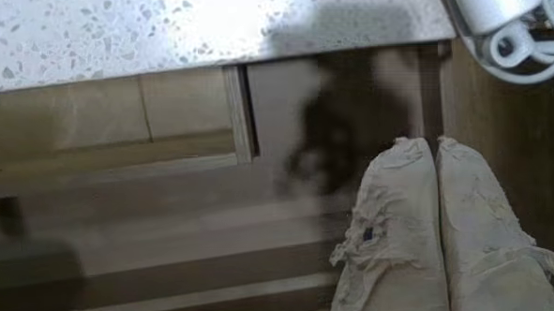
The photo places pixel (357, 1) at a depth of 12 in.
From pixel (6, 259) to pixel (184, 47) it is 29 in.
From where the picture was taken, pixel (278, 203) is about 37 in away.
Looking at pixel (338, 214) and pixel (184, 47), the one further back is pixel (338, 214).
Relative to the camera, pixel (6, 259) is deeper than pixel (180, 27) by 24 in.
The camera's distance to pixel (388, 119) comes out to 36 in.
